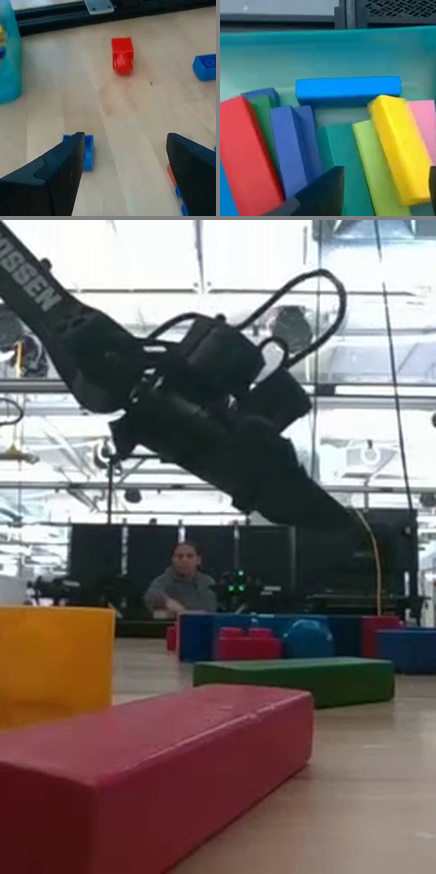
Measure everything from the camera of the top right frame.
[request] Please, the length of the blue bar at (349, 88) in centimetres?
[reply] 7.3
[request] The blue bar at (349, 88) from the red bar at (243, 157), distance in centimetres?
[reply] 8.1
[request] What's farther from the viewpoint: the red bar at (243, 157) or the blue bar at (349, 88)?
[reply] blue bar
